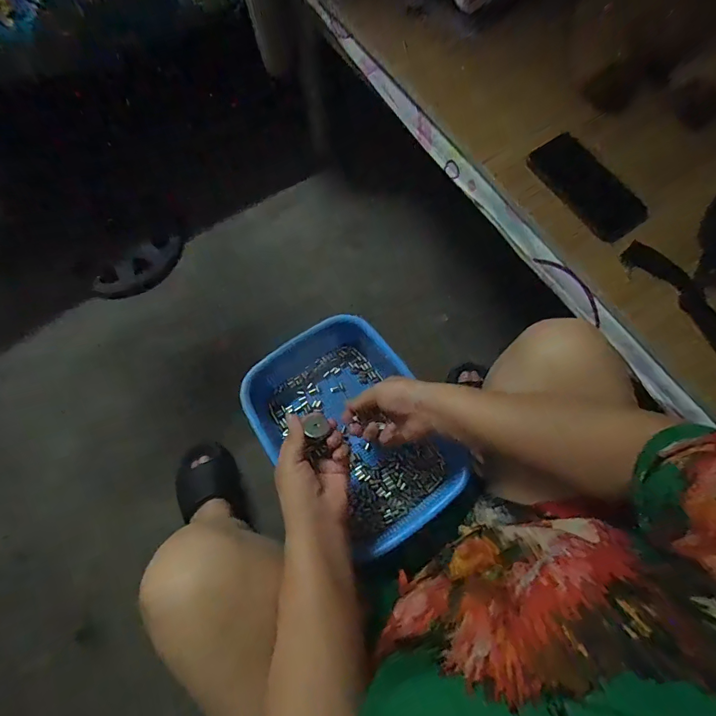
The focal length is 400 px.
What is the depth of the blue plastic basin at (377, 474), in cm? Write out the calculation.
Endpoints: (283, 344), (427, 524)
Real span: about 31.6 cm
Span in pixels = sqrt((427 - 283)^2 + (524 - 344)^2) = 231 px
Depth = focal length * real span / span in pixels = 400 * 31.6 / 231 = 54.7 cm
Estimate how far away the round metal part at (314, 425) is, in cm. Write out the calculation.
Endpoints: (302, 426), (331, 426)
Real span: about 3.2 cm
Span in pixels = 331 - 302 = 29 px
Depth = focal length * real span / span in pixels = 400 * 3.2 / 29 = 44.1 cm
